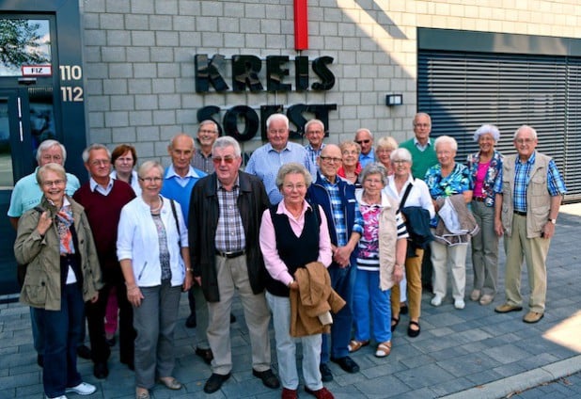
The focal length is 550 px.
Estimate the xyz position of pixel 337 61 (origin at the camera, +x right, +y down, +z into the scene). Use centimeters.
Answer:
(77, -223, 894)

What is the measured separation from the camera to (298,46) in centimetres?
847

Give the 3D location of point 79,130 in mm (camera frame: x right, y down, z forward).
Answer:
(-2449, -802, 6410)

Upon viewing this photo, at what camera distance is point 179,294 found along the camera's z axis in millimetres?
4309

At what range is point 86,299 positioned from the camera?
412 centimetres

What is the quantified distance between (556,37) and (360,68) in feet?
16.8

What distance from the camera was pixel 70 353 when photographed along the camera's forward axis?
4203mm

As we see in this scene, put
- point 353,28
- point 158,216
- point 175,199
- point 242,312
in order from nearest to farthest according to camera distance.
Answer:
point 158,216 < point 175,199 < point 242,312 < point 353,28

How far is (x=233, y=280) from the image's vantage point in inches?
169

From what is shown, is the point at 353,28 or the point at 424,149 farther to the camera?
the point at 353,28

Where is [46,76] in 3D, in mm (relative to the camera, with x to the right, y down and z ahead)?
(-2818, -1417, 6383)

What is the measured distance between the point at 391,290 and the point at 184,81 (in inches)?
171

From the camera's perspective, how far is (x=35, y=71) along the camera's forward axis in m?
6.36

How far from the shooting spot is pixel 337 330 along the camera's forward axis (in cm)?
468

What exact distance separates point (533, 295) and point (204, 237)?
12.0 ft

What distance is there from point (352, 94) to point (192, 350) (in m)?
5.44

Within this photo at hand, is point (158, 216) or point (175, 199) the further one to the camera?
point (175, 199)

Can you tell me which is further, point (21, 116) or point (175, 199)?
point (21, 116)

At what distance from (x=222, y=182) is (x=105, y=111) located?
389cm

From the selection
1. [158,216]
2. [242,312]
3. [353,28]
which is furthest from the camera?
[353,28]

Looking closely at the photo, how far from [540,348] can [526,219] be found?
130cm

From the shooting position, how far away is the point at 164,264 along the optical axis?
13.6 ft

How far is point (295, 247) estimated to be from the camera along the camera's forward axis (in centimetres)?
401
